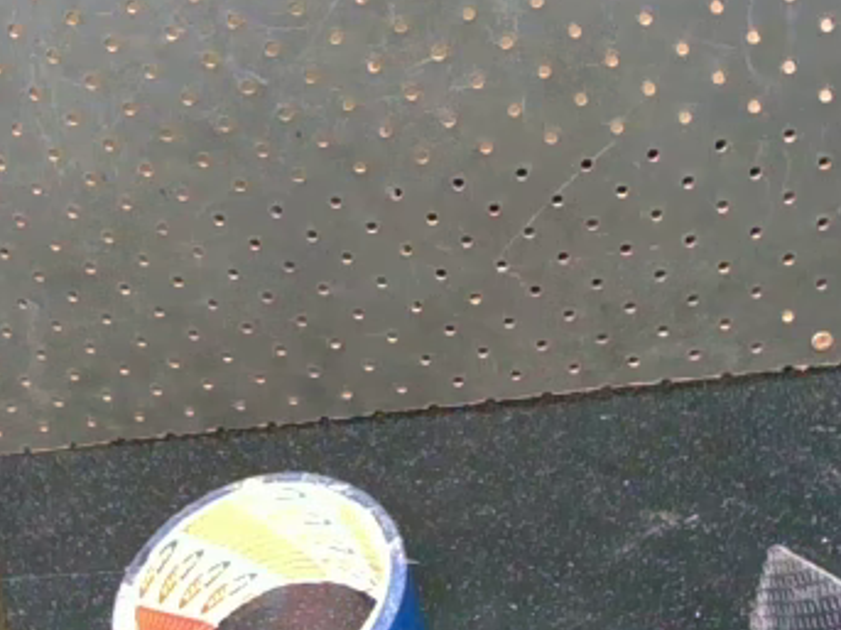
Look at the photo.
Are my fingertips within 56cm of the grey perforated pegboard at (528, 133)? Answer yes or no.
yes
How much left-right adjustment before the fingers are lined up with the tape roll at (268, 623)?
left by 4.2cm
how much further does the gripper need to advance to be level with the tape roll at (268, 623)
12.5cm
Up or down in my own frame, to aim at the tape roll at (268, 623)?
down
